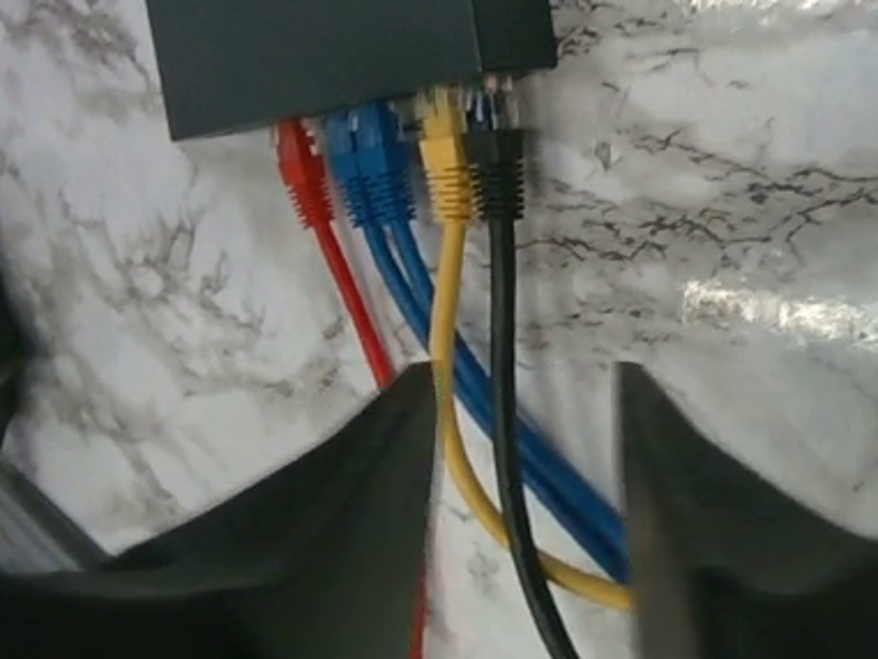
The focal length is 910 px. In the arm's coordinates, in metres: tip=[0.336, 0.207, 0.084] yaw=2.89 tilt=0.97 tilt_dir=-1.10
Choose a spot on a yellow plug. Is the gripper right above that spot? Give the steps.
Yellow plug: pixel (441, 109)
Spot straight below the gripper: (738, 309)
Gap right in the image ≈ -0.073 m
Gap up in the image ≈ 0.041 m
Image right, in the arm's axes = (cos(yaw), sin(yaw)) = (cos(2.89), sin(2.89)) = (-0.969, 0.249)
Image up, in the arm's axes = (-sin(yaw), cos(yaw)) = (-0.249, -0.969)
Move = gap right · image right + gap up · image up = -0.073 · (-0.969, 0.249) + 0.041 · (-0.249, -0.969) = (0.061, -0.058) m
New position = tip + move = (0.336, 0.207) + (0.061, -0.058) = (0.397, 0.149) m
Distance to move = √(0.061² + (-0.058)²) = 0.084 m
Lined up (within 0.02 m)? 0.084 ≥ 0.02, so no
